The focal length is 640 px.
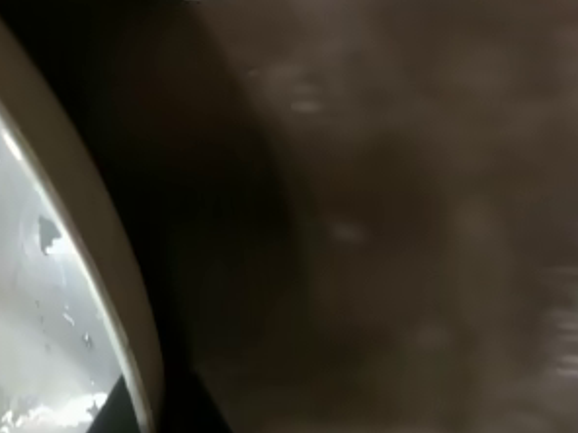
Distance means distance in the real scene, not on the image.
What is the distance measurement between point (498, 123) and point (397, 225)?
0.02 metres

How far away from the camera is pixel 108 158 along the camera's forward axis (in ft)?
0.28

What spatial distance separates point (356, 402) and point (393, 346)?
1.3cm

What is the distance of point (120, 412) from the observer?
0.07m

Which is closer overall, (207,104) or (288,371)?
(207,104)

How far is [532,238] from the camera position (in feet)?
0.25

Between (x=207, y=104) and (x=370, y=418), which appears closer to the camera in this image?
(x=207, y=104)

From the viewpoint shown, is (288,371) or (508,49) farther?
(288,371)

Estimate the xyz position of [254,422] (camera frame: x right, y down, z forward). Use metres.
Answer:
(-0.006, 0.032, 0.104)

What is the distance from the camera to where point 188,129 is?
79 millimetres

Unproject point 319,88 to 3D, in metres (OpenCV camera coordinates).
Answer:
(0.003, -0.014, 0.073)

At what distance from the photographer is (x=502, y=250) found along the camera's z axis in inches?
3.09

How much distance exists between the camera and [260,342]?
9.5cm

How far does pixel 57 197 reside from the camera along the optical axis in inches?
2.90

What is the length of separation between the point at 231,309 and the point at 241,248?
0.036 ft

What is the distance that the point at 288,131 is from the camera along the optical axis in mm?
76

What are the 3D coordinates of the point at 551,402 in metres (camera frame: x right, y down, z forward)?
(0.031, 0.023, 0.088)

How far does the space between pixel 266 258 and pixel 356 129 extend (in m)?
0.02

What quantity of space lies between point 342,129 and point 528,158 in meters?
0.02

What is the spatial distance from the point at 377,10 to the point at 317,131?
0.050 feet

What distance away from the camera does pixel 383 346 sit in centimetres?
9.0
